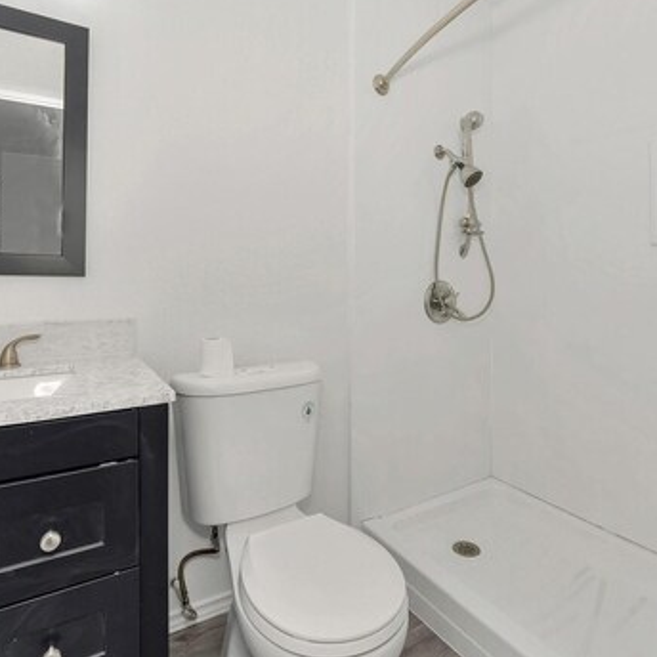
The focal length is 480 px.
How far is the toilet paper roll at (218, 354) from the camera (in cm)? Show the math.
Opposite edges: (218, 336), (218, 375)
Actual span ≈ 11.1 cm
Apparent span = 375 - 336 = 39 px
Depth = focal length × actual span / apparent span = 480 × 11.1 / 39 = 136.6 cm
